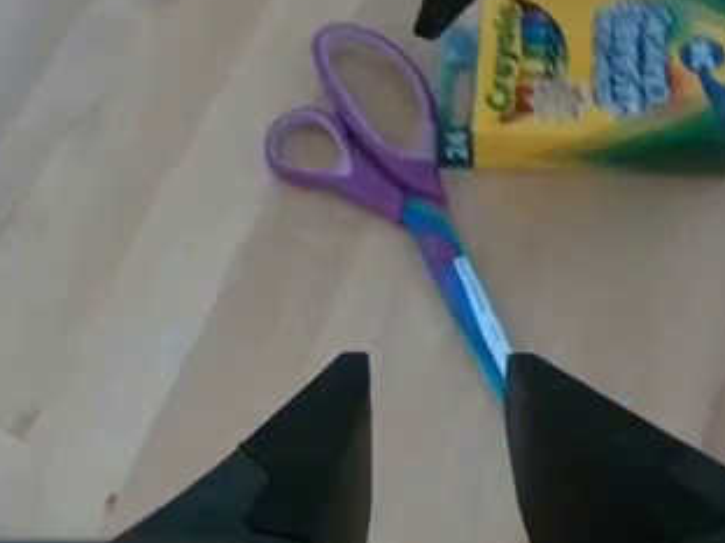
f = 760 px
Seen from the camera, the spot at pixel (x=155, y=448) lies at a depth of 28.5 centimetres.
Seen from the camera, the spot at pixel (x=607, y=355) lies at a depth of 26.7 centimetres.
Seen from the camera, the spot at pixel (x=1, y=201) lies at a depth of 34.5 centimetres.
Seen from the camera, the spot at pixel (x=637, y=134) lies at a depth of 27.1 centimetres.
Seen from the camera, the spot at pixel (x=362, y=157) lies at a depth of 30.9 centimetres.
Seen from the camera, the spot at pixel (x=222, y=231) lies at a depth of 31.6 centimetres.
